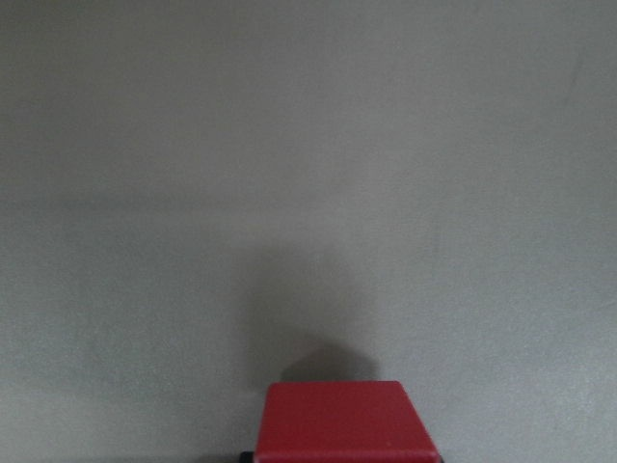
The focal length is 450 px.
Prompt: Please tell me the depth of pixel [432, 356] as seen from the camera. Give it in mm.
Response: Roughly 178 mm.

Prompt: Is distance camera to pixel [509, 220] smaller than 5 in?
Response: No.

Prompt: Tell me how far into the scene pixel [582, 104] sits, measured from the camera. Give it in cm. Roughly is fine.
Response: Roughly 17 cm.

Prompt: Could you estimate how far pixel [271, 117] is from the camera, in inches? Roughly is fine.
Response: Roughly 6 in.

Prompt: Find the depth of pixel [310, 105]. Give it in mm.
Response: Roughly 166 mm.

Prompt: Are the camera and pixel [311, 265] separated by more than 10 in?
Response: No.

